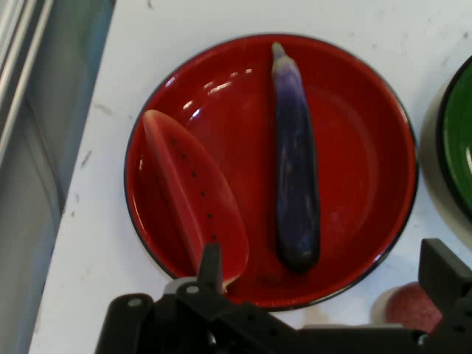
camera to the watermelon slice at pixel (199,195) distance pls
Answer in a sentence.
From the viewpoint of this photo, the watermelon slice at pixel (199,195) is 33.6 cm away.
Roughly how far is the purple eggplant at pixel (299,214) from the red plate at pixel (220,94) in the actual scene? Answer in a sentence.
The straight-line distance between the purple eggplant at pixel (299,214) and the red plate at pixel (220,94) is 15.2 cm.
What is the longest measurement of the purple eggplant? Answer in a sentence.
Judging from the image, the purple eggplant is about 18.3 cm long.
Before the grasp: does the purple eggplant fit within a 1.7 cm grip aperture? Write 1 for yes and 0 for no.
0
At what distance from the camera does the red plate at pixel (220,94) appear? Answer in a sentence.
The depth at the red plate at pixel (220,94) is 43.2 cm.
